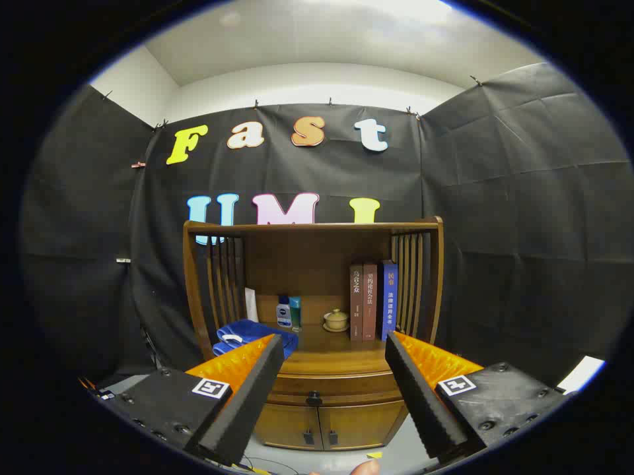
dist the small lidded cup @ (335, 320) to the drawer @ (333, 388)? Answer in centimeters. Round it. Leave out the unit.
28
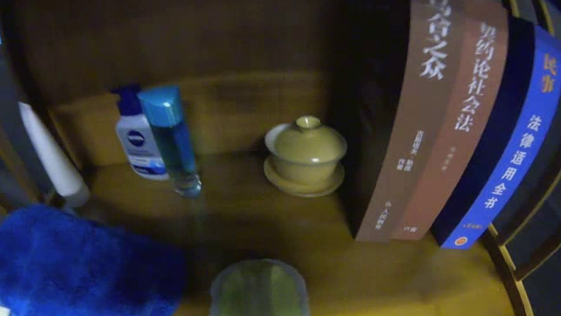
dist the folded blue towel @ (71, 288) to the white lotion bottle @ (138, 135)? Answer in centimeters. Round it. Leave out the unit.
20
